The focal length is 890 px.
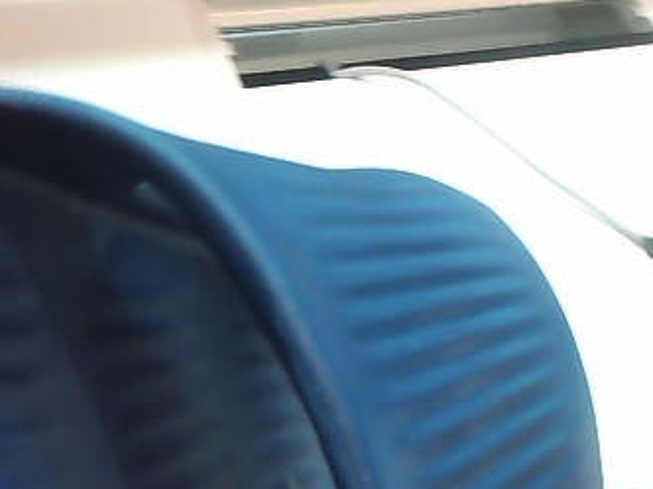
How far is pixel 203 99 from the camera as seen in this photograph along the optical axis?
2.062ft

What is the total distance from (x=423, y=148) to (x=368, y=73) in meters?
0.080

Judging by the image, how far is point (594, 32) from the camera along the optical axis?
72.9 cm

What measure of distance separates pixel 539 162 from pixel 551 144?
0.079 feet

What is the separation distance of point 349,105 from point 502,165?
0.389 ft

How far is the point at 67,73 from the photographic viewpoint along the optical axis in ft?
2.067

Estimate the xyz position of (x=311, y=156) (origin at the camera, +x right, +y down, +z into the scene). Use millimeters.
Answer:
(-10, -59, 604)

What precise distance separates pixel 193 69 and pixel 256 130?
73 millimetres

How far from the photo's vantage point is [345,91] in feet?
2.128

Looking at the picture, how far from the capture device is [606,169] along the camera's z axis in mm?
628

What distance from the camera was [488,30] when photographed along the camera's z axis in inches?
28.17

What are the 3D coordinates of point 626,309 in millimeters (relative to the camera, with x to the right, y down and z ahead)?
(190, 42, 551)

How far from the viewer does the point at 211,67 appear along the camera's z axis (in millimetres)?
649

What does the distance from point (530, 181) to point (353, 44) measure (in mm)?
180

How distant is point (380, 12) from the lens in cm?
71.4

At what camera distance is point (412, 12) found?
72.0cm

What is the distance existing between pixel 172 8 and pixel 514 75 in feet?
0.864

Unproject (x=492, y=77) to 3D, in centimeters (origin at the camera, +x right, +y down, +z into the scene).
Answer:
(12.8, -13.0, 67.7)
